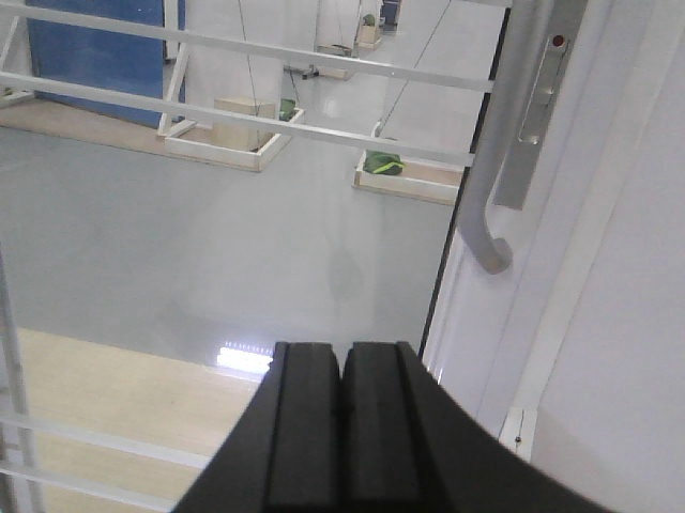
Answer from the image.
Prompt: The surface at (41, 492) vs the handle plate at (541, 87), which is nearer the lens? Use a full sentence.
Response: Comparing the surface at (41, 492) and the handle plate at (541, 87), the smaller distance from the camera belongs to the handle plate at (541, 87).

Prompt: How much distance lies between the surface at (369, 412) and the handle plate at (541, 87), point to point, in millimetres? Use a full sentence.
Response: The distance from the surface at (369, 412) to the handle plate at (541, 87) is 428 mm.

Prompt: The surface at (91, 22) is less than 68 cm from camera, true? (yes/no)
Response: Yes

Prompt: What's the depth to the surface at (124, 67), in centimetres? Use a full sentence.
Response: The distance from the camera to the surface at (124, 67) is 50.4 cm.

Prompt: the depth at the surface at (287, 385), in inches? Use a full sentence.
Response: Measured from the camera, the surface at (287, 385) is 3.8 in away.

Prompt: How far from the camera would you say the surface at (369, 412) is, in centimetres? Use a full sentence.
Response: In this image, the depth of the surface at (369, 412) is roughly 9.1 cm.

